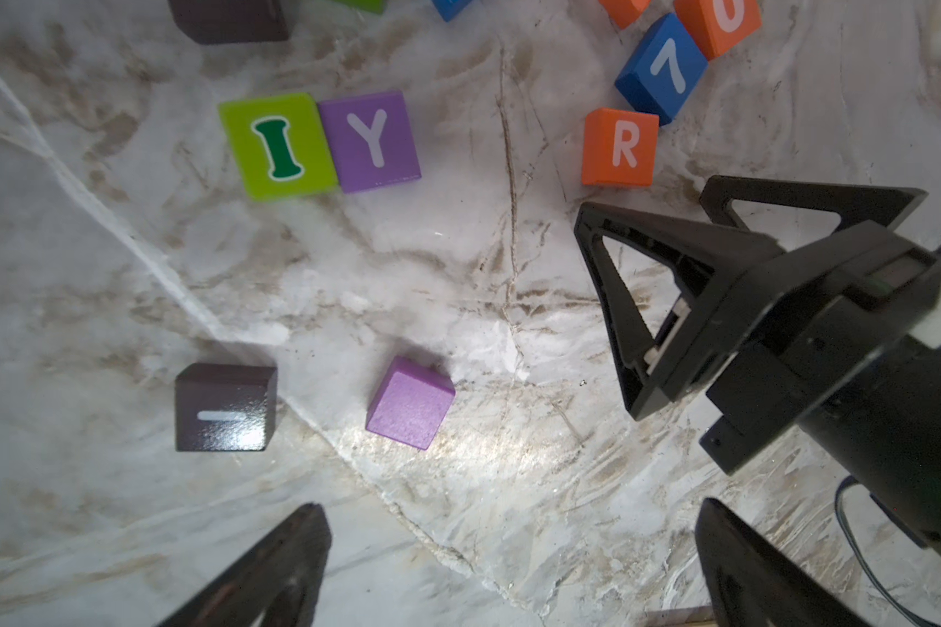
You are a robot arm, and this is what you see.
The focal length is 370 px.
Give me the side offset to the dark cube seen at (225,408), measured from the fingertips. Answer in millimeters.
left 109 mm
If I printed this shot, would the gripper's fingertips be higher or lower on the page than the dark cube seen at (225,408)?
lower
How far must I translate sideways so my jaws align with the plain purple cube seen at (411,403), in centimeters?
left 4.4 cm
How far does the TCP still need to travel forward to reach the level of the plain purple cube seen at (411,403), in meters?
0.065 m
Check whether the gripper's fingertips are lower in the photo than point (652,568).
no
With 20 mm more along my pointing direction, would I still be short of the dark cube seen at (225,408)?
yes
